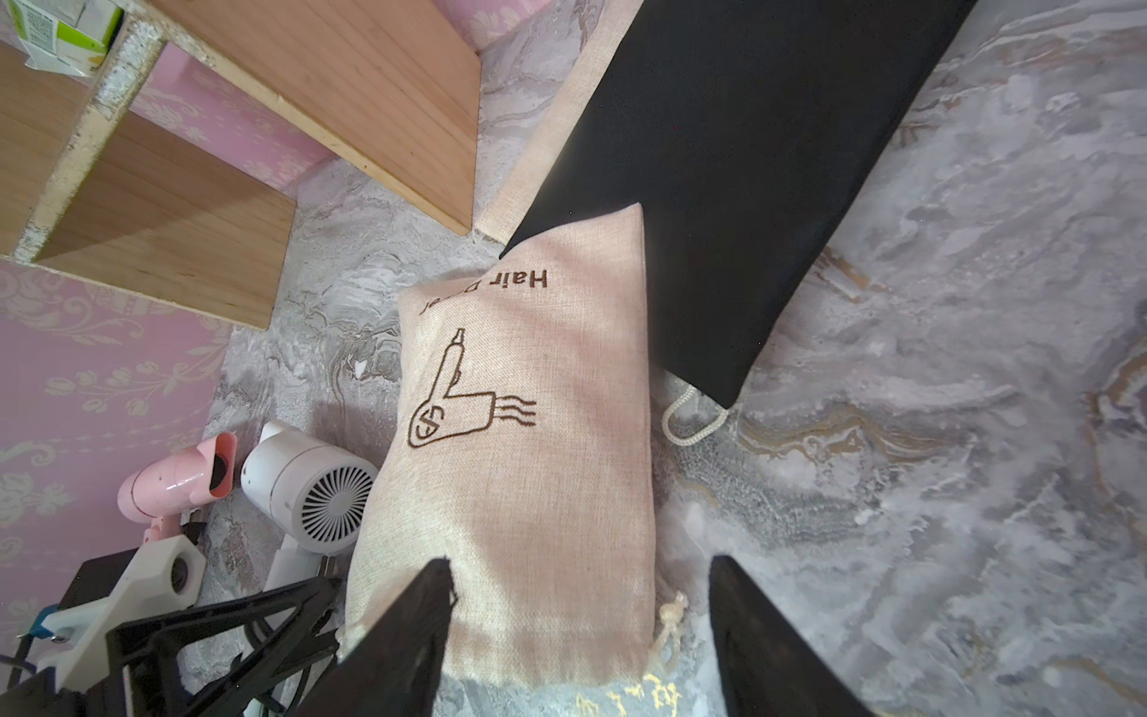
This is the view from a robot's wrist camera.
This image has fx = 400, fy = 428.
Is the 10 cm opening of the gripper too small for the beige pouch near column 511, row 486? Yes.
If someone dragged the pale pink hair dryer near column 185, row 481 to the beige pouch near column 511, row 486, would that drag bring the object closer to the camera or farther from it? Closer.
Keeping the pale pink hair dryer near column 185, row 481 where it is, which way must the beige pouch near column 511, row 486 be moved to reach it, right or left? Left.
